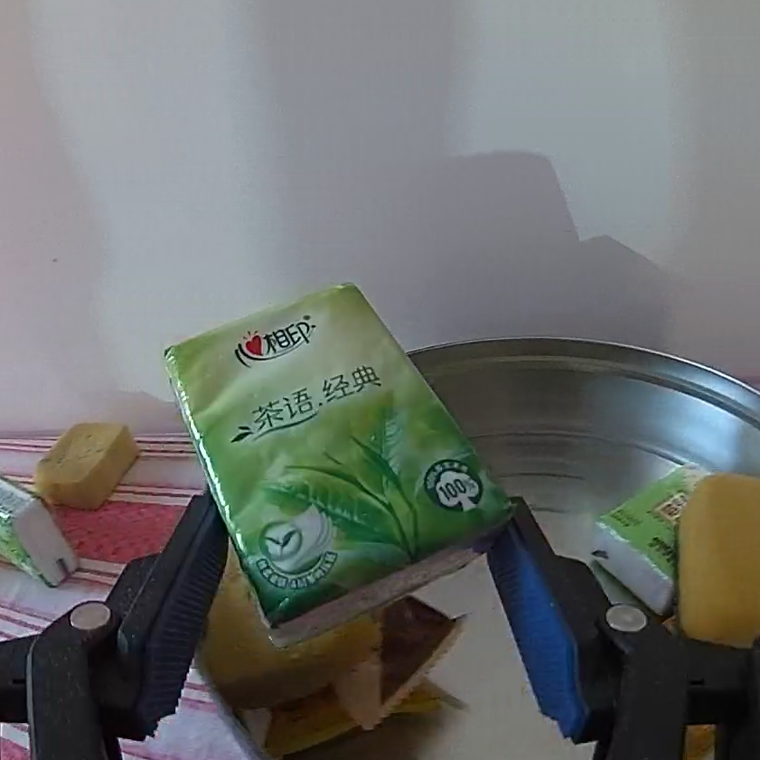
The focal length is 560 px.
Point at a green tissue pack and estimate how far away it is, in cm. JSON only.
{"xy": [350, 490], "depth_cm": 10.6}
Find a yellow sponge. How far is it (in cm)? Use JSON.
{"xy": [84, 465], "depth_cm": 32.0}
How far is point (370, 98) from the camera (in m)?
0.285
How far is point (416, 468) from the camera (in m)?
0.108
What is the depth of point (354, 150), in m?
0.300
